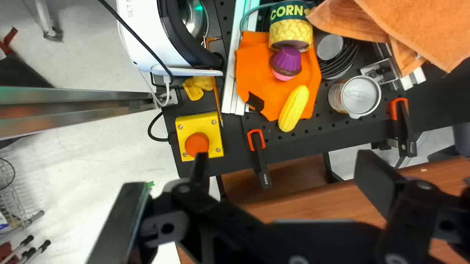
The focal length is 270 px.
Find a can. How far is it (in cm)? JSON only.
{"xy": [360, 96], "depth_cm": 46.2}
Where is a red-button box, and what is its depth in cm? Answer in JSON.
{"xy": [216, 135], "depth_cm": 46.7}
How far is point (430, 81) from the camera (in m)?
0.51
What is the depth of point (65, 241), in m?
1.43
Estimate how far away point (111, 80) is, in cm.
127.6
